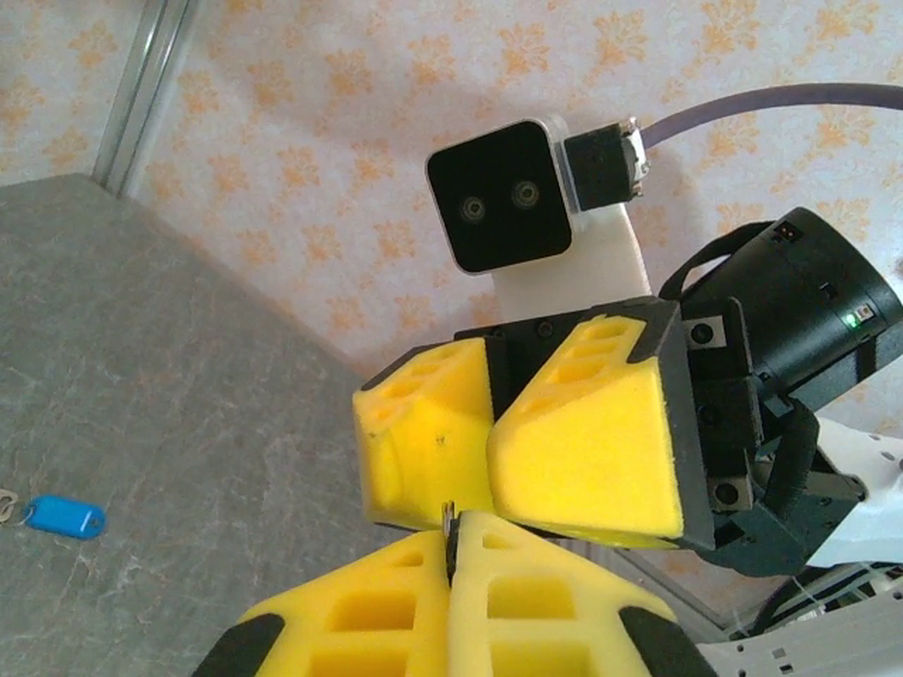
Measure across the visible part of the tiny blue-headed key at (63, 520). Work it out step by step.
Real span ≈ 2.2 cm
Edges: (60, 533), (69, 499)
Span in the image = √((69 - 60)² + (533 - 499)²) = 35 px
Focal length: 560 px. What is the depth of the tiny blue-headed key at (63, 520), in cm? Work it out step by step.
Distance = focal length · real span / span in the image = 560 · 2.2 / 35 = 35.2 cm
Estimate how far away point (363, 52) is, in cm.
58.7
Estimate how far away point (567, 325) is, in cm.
17.2
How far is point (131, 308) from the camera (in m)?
0.560
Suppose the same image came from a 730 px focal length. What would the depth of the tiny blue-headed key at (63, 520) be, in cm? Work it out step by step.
Distance = focal length · real span / span in the image = 730 · 2.2 / 35 = 45.9 cm
